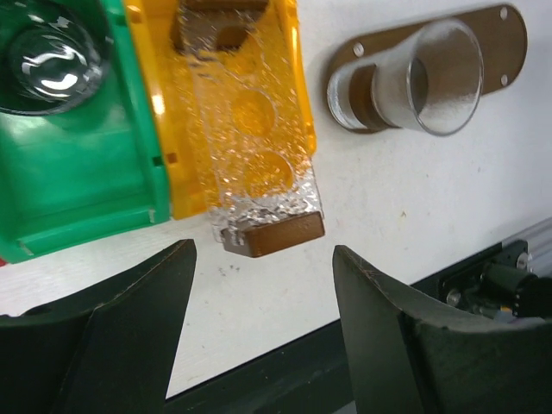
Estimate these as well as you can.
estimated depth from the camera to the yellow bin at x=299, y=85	27 cm.
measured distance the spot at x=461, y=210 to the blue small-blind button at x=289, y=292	Not found.
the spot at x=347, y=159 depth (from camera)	39 cm.
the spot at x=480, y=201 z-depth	50 cm.
